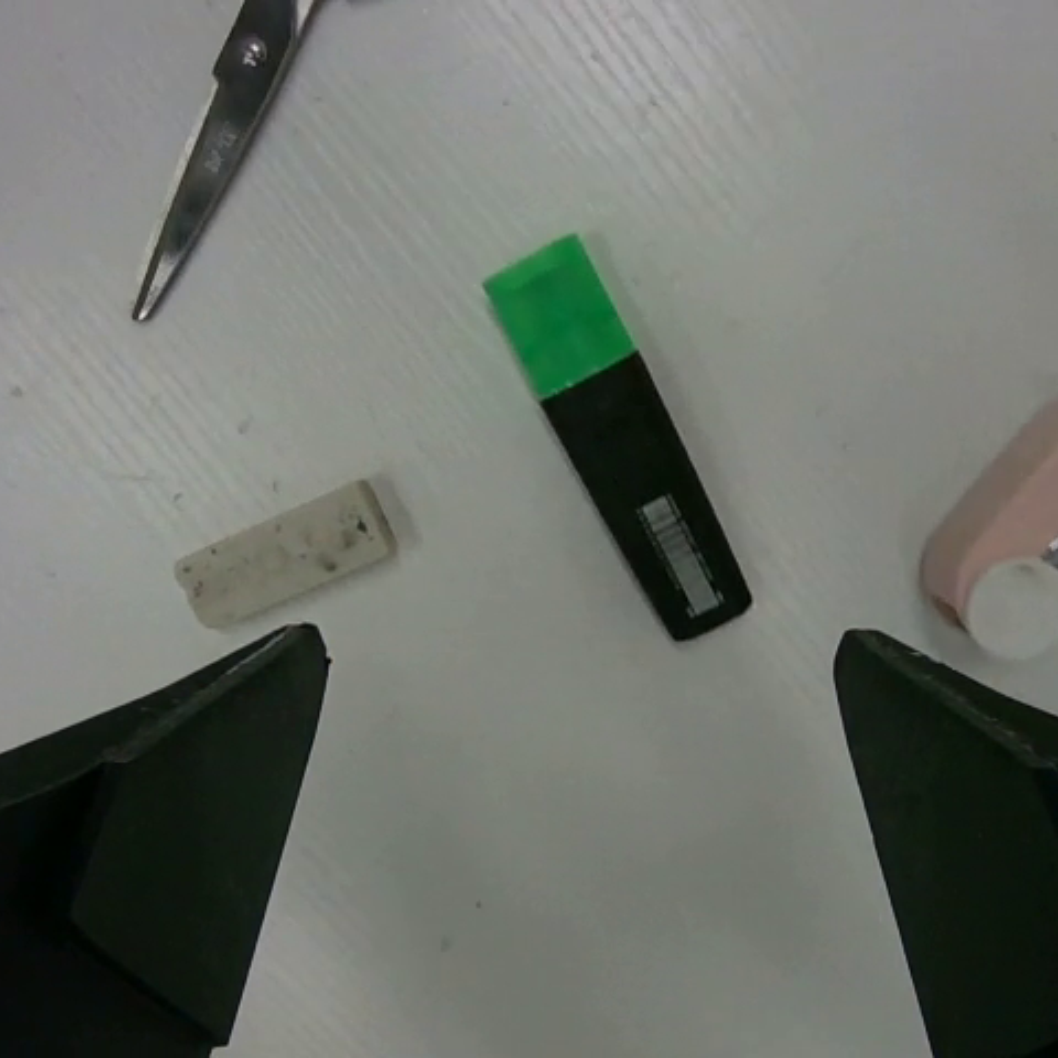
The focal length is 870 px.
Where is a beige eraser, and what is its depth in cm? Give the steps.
Location: (329, 538)
Edge pixels: (190, 599), (382, 515)
Size in pixels = √((382 − 190)² + (599 − 515)²) = 210 px
Actual size ≈ 5.5 cm
Depth = focal length × actual size ÷ size in pixels = 870 × 5.5 ÷ 210 = 22.8 cm
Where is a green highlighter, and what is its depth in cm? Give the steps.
Location: (589, 375)
Edge pixels: (529, 258), (714, 626)
Size in pixels = √((714 − 529)² + (626 − 258)²) = 412 px
Actual size ≈ 10.2 cm
Depth = focal length × actual size ÷ size in pixels = 870 × 10.2 ÷ 412 = 21.5 cm
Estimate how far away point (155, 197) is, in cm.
21.3
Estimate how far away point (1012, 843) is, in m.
0.09
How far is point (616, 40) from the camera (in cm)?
20.7
